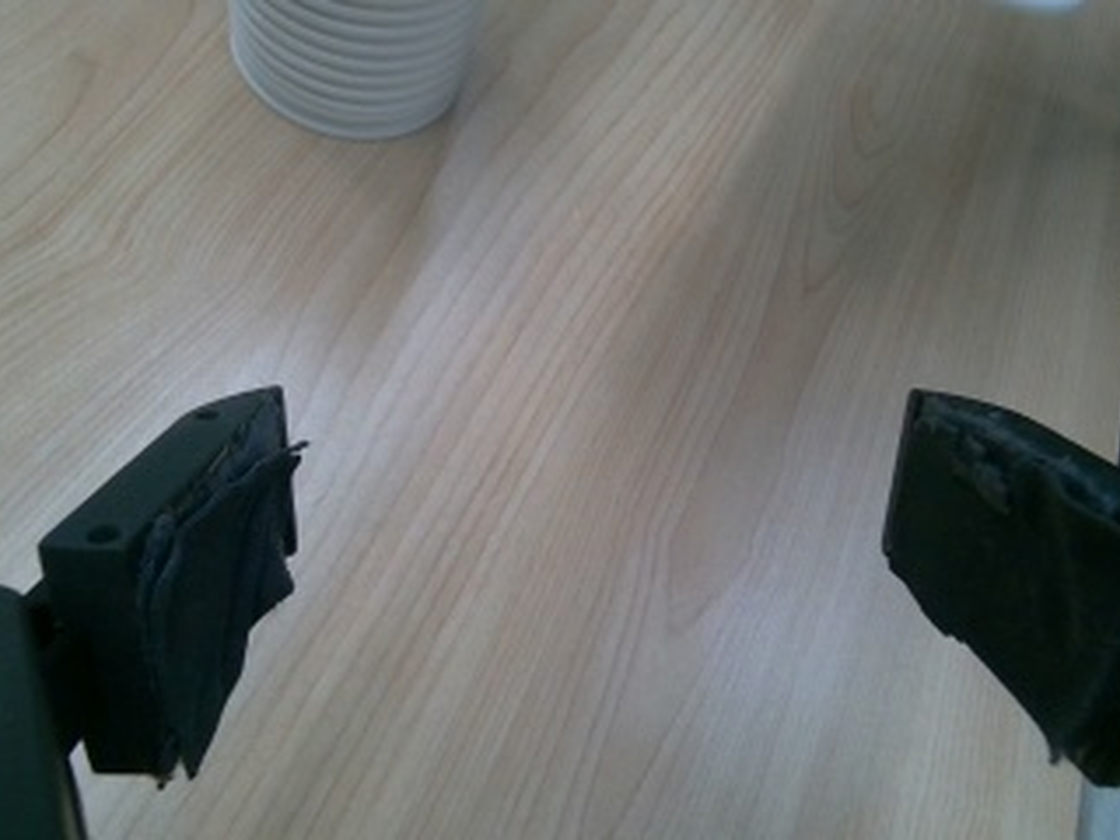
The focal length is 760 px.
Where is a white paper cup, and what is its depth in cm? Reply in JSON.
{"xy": [351, 64], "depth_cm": 20.6}
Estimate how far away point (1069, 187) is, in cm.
31.8
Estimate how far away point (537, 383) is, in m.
0.216
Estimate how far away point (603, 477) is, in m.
0.210
